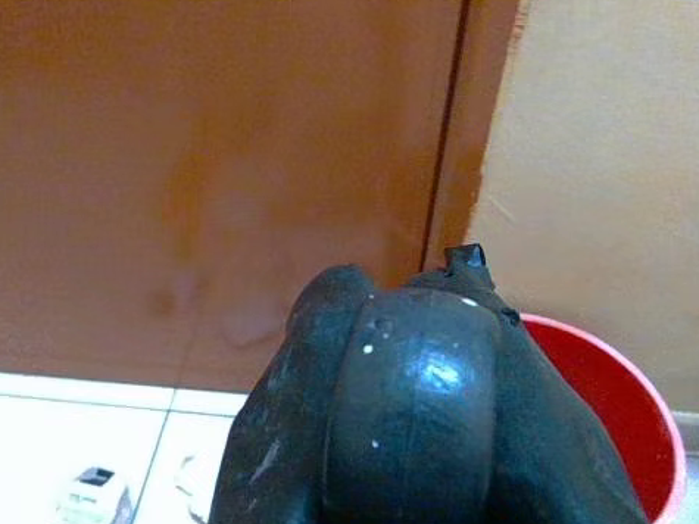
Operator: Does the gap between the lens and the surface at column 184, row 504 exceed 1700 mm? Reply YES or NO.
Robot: NO
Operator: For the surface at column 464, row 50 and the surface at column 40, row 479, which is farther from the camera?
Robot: the surface at column 40, row 479
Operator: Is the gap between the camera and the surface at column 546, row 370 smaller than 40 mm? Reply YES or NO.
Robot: NO
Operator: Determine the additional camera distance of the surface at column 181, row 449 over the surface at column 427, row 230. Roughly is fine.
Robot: 210 mm
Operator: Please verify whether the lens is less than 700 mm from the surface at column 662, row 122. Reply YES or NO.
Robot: YES
